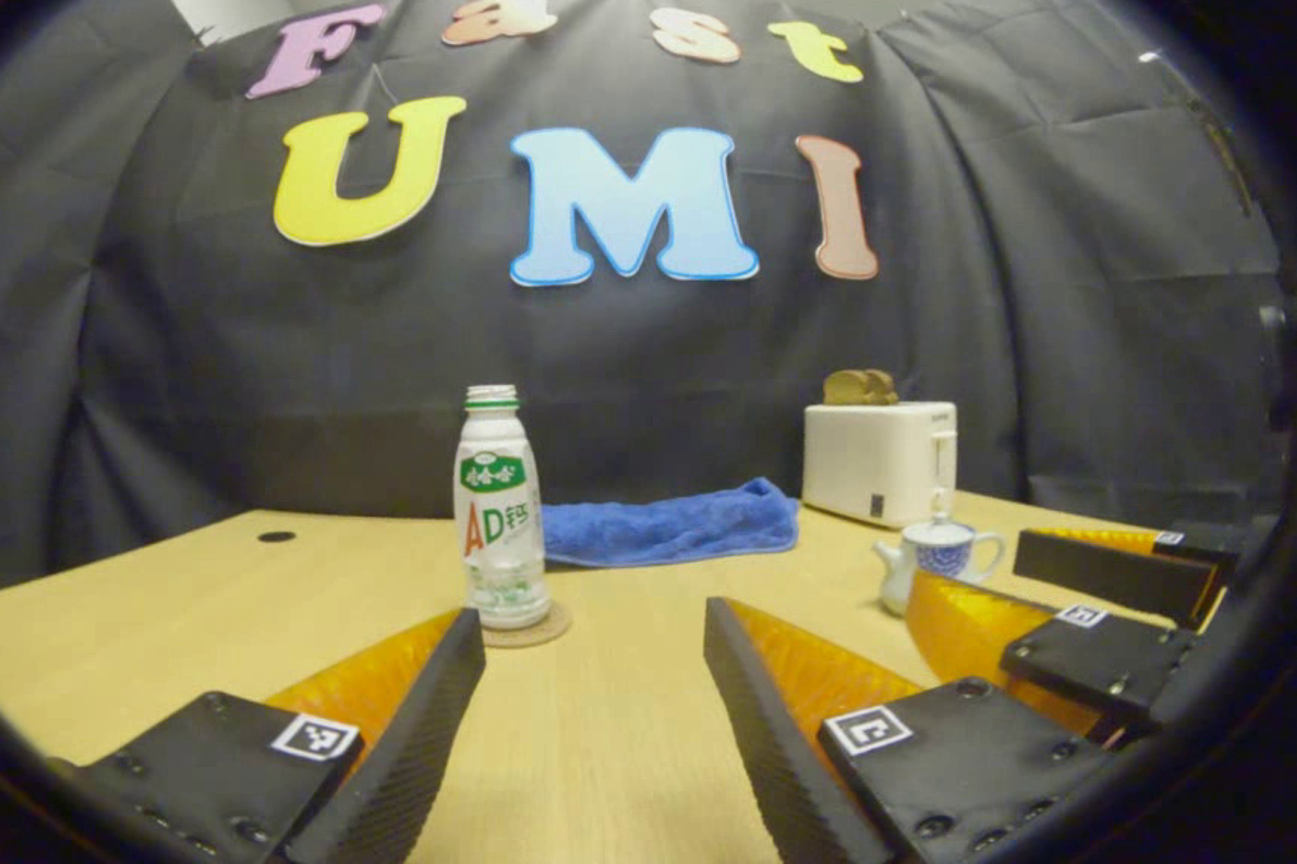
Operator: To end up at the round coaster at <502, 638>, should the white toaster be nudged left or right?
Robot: left
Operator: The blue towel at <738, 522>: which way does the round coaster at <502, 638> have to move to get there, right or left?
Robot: right
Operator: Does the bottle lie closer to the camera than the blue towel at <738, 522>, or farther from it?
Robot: closer
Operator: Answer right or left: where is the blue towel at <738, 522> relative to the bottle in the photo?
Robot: right
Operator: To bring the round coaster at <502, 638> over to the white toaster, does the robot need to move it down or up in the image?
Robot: up
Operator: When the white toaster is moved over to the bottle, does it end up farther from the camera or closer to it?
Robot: closer
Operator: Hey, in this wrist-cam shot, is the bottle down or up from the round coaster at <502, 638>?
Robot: up
